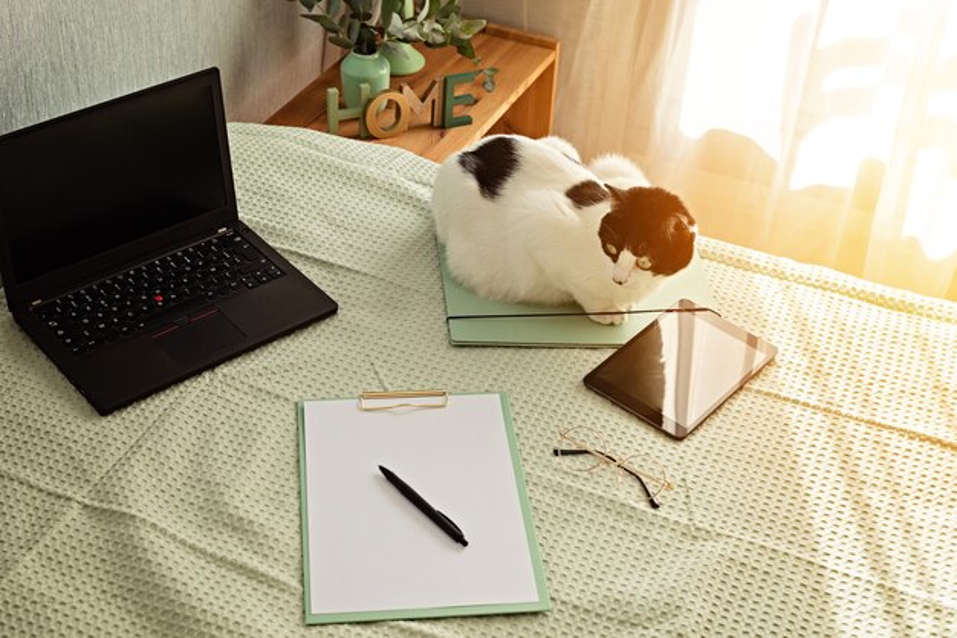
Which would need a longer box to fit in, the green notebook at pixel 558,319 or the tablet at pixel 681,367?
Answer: The green notebook.
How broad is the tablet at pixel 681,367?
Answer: 0.13 meters.
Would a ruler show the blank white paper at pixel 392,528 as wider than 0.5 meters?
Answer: No.
